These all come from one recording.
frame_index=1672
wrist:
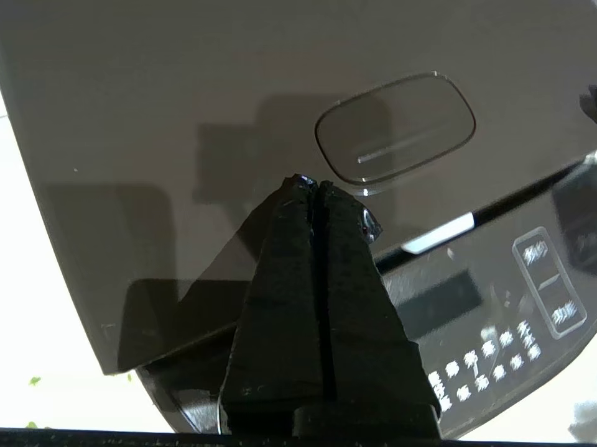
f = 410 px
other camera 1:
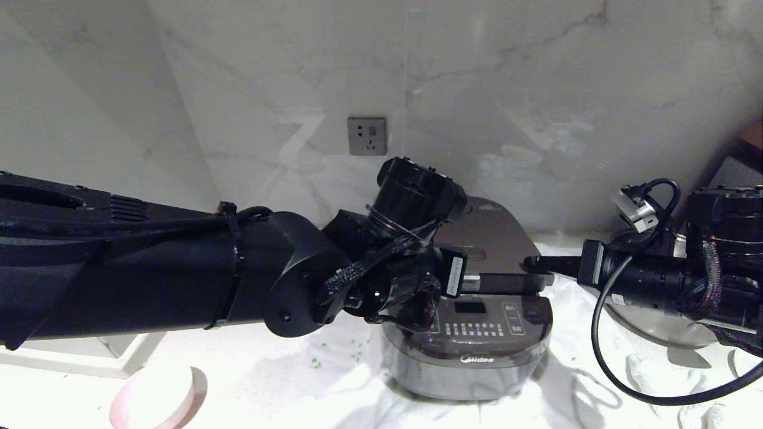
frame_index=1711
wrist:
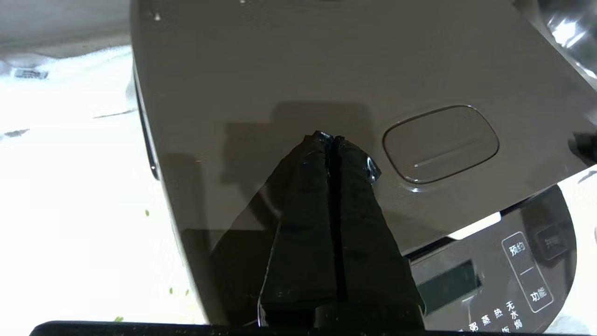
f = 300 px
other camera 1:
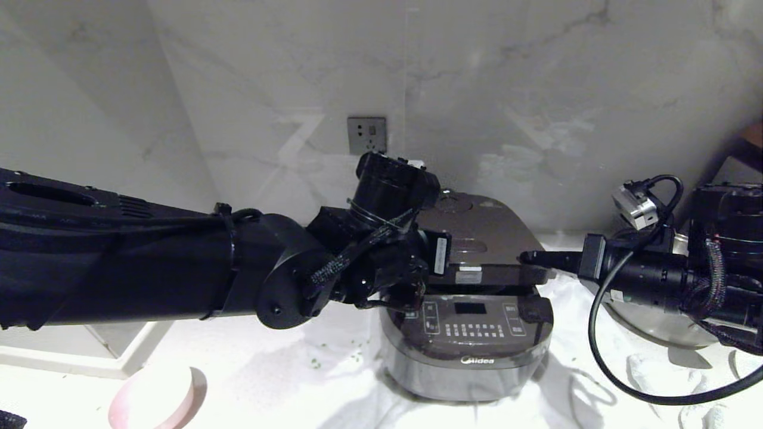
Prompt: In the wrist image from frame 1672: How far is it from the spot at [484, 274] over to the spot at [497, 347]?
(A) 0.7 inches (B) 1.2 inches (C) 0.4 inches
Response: (B)

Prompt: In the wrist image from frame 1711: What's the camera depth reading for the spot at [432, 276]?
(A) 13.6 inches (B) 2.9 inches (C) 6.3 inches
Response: (C)

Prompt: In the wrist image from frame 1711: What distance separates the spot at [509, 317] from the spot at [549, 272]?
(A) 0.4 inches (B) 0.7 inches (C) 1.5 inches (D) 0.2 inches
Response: (C)

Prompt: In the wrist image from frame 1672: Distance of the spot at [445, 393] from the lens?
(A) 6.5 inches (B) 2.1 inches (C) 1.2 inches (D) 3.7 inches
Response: (A)

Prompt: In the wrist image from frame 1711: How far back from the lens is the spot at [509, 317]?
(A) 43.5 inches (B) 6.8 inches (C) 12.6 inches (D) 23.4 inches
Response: (B)

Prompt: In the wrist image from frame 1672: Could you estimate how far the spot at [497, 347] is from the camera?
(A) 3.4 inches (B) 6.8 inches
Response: (B)

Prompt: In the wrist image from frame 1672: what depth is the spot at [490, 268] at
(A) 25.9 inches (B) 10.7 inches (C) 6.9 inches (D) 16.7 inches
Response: (C)

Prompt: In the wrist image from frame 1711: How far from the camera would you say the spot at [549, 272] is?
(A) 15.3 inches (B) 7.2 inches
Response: (B)

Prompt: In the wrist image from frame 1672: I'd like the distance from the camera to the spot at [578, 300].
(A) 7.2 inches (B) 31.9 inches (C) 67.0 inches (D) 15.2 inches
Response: (A)

